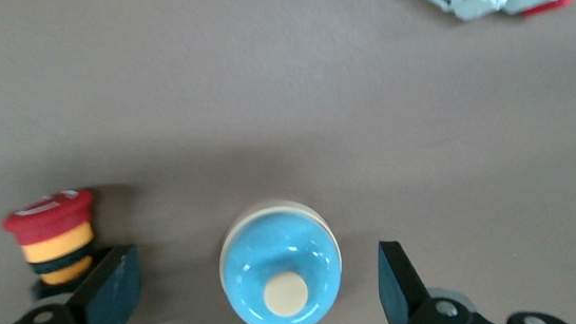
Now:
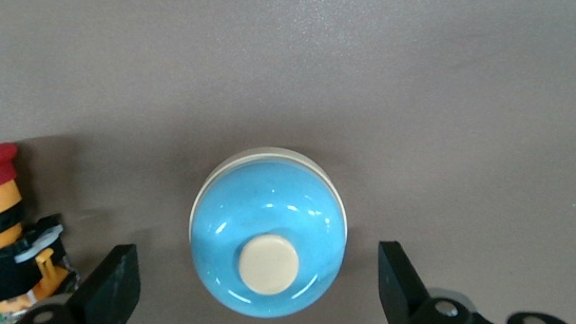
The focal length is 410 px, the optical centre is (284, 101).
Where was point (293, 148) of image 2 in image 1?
[301, 201]
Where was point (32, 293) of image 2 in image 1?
hidden
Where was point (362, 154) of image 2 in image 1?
[353, 208]
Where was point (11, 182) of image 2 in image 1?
[87, 223]
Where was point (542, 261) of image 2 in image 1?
[487, 296]
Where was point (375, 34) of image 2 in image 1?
[368, 117]
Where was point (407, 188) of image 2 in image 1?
[387, 236]
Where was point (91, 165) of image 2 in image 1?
[143, 208]
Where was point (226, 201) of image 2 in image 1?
[254, 244]
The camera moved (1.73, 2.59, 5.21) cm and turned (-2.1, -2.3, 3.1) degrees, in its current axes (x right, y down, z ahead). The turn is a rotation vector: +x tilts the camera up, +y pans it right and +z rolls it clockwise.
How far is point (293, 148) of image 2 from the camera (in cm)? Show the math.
In image 1: (301, 201)
Lens distortion: small
Without the rotation = (301, 201) rotated by (2.1, 2.3, -3.1) degrees = (322, 184)
Shift in y = 184 - 148 = 36 px
Pixels from centre = 184 - 101 = 83 px
Depth = (focal length * move down - pixels from centre * move ahead) / shift = (410 * 2.59 - 83 * 5.21) / 36 = (1061.9 - 432.43) / 36 = 629.47 / 36 = 17.5 cm
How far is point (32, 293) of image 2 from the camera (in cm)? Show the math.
In image 1: hidden, so can't triangulate
Estimated depth: about 14.7 cm
